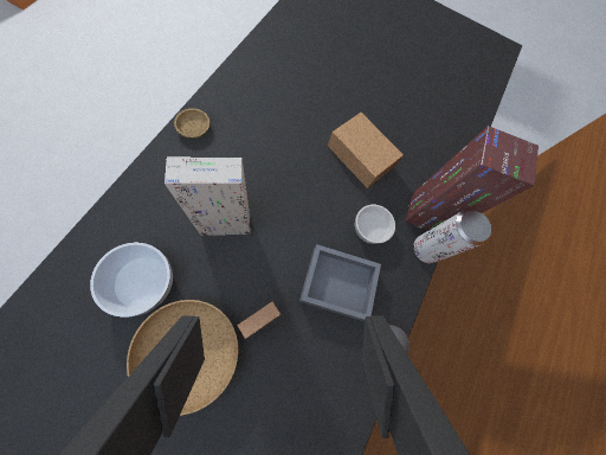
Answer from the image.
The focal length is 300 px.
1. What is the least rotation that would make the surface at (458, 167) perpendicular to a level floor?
0 deg
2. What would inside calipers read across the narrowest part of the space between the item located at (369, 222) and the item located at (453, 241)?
1.8 inches
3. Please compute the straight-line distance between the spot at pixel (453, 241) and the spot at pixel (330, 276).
7.6 inches
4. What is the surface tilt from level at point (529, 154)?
0 deg
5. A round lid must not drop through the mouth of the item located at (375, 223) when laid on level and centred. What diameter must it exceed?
2.5 inches
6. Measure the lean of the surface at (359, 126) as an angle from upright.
90 deg
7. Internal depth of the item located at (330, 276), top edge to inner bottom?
0.9 inches
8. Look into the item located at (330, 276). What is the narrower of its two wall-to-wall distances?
3.0 inches
